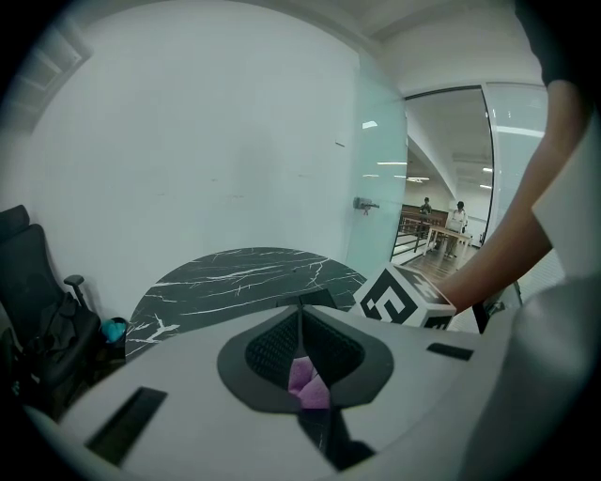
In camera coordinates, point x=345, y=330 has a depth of 7.2cm.
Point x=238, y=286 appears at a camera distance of 43.7cm.
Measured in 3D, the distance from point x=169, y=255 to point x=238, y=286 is 50.6cm.
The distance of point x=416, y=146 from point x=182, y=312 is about 319.8cm.
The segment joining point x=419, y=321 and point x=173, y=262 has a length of 92.7cm.
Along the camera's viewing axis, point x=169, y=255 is 58.4cm out.
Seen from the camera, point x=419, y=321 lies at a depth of 7.5cm.
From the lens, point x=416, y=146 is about 172.3cm away.
